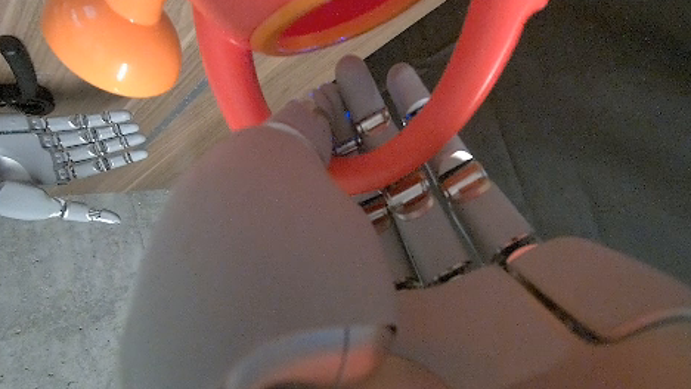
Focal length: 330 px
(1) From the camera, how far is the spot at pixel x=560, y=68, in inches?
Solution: 20.6 inches
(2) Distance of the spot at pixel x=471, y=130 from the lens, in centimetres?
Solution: 60.9 centimetres
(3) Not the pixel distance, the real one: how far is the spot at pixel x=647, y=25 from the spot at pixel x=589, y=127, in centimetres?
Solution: 14.0 centimetres
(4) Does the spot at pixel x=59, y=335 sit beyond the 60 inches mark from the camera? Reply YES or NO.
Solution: NO
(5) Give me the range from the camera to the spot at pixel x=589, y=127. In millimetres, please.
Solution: 508 millimetres
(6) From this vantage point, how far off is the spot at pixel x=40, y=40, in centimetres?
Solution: 41.2 centimetres
